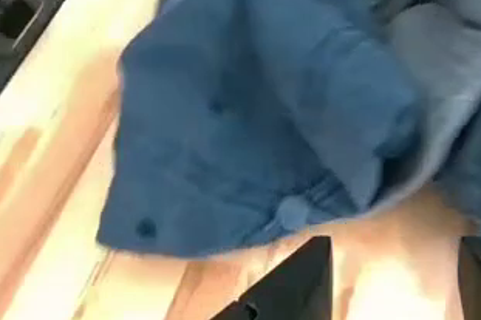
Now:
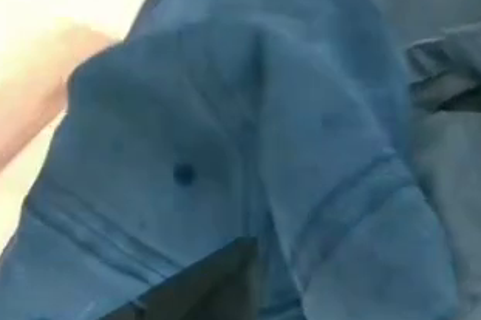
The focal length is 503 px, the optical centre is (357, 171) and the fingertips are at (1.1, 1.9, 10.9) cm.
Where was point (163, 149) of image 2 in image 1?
[194, 92]
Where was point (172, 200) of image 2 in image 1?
[212, 126]
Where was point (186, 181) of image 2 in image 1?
[218, 111]
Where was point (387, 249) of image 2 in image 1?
[358, 77]
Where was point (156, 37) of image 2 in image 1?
[170, 12]
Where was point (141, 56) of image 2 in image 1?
[162, 29]
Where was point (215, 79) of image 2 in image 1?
[218, 28]
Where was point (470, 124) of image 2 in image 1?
[419, 11]
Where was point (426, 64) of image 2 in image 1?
out of view
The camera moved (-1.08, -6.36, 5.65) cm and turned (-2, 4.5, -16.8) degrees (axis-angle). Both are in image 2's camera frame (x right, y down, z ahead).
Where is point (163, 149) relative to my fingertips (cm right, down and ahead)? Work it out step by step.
In image 1: (194, 92)
Lens distortion: small
Without the rotation = (194, 92) rotated by (2, -4.5, 16.8) degrees = (182, 20)
Shift in y = 20 − 149 = -129 px
Pixels from centre = 20 − 171 = -151 px
Depth = (focal length × move down − pixels from centre × move ahead) ÷ shift = (503 × (-6.36) − (-151) × 5.65) ÷ (-129) = (-3199.08 − (-853.15)) ÷ (-129) = -2345.93 ÷ (-129) = 18.2 cm
Right of the camera = (x − centre x) × depth ÷ focal length = (163 − 357) × 18.2 ÷ 503 = -7.0 cm
Down from the camera = (y − centre y) × depth ÷ focal length = (149 − 171) × 18.2 ÷ 503 = -0.8 cm
Offset = (right, down, depth) − fingertips = (-7.0, -0.8, 18.2) − (1.1, 1.9, 10.9) = (-8.1, -2.7, 7.3) cm
Is that point where the fingertips would close? no
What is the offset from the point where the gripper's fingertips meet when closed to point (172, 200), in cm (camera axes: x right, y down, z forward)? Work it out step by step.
In image 1: (212, 126)
Lens distortion: small
Without the rotation = (212, 126) rotated by (2, -4.5, 16.8) degrees = (190, 60)
Shift in y = 60 − 200 = -140 px
Pixels from centre = 60 − 171 = -111 px
Depth = (focal length × move down − pixels from centre × move ahead) ÷ shift = (503 × (-6.36) − (-111) × 5.65) ÷ (-140) = (-3199.08 − (-627.15)) ÷ (-140) = -2571.93 ÷ (-140) = 18.4 cm
Right of the camera = (x − centre x) × depth ÷ focal length = (172 − 357) × 18.4 ÷ 503 = -6.8 cm
Down from the camera = (y − centre y) × depth ÷ focal length = (200 − 171) × 18.4 ÷ 503 = 1.1 cm
Offset = (right, down, depth) − fingertips = (-6.8, 1.1, 18.4) − (1.1, 1.9, 10.9) = (-7.9, -0.8, 7.5) cm
Is that point where the fingertips would close? no
